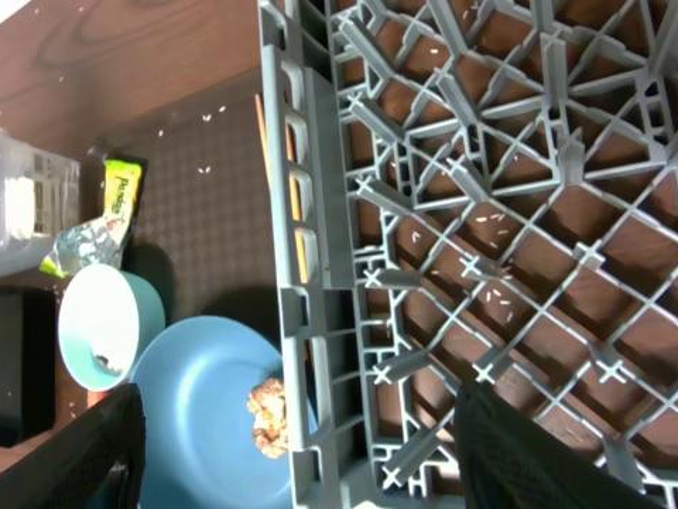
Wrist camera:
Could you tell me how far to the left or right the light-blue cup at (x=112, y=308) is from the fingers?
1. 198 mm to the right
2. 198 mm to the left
2. 198 mm to the left
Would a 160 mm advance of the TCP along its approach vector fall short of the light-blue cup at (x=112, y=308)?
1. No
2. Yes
2. Yes
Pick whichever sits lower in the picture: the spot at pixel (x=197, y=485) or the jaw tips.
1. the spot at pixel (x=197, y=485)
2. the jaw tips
1. the spot at pixel (x=197, y=485)
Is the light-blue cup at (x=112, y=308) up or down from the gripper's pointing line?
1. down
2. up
1. down
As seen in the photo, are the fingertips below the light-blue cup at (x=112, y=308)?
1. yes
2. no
1. yes
